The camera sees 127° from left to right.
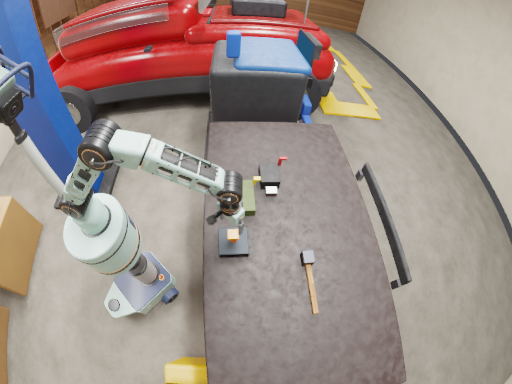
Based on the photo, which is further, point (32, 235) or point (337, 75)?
point (337, 75)

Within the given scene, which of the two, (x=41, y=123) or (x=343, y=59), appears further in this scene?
(x=343, y=59)

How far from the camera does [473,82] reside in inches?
112.45

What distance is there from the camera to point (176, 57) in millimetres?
2226

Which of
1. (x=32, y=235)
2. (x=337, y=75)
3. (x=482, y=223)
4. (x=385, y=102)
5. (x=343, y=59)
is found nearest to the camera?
(x=32, y=235)

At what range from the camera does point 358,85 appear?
3.853 metres

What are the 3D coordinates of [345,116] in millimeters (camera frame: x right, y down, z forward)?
(1372, -1157, 3216)

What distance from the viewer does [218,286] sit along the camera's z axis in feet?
2.946

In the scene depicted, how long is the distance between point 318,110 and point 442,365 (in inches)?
143.73

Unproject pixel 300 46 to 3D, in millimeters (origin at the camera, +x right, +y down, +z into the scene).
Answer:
(382, -1248, 1678)

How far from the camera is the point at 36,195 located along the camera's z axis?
6.551 ft

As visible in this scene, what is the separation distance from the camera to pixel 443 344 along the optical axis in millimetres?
1393

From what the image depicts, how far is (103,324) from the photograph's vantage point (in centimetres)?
140.0

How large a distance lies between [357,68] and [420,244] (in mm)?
4336

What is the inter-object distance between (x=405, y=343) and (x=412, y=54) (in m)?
6.680

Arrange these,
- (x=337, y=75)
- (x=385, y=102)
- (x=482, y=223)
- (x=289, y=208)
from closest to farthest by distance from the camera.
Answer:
(x=289, y=208) < (x=482, y=223) < (x=385, y=102) < (x=337, y=75)

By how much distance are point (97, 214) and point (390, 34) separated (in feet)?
26.993

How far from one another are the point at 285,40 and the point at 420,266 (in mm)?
2623

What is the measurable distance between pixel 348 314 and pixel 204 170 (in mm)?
842

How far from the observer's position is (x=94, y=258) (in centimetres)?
75.8

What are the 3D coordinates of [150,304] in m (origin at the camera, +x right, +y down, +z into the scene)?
(-0.771, 0.822, 1.422)

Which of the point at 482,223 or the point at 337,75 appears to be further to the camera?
the point at 337,75

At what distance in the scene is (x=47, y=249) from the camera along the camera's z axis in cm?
166.4
